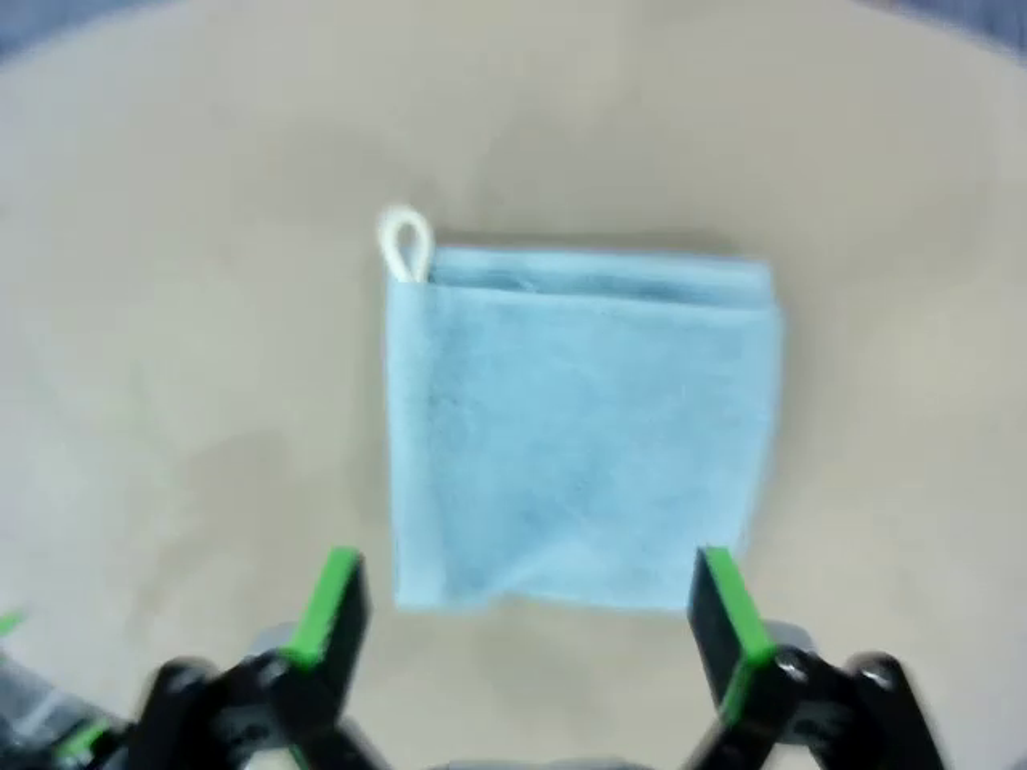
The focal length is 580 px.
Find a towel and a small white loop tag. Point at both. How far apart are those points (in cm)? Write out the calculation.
Towel: at (583, 397), depth ≈ 27.3 cm
Small white loop tag: at (397, 217), depth ≈ 25.2 cm
Offset in the image plane ≈ 11.8 cm
Depth offset = 27.3 − 25.2 = 2.1 cm
Straight-line distance = √(offset in the image plane² + depth offset²) = √(11.8² + 2.1²) = 12.0 cm
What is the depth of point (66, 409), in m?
0.31
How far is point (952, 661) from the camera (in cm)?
31.3
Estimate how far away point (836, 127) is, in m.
0.22
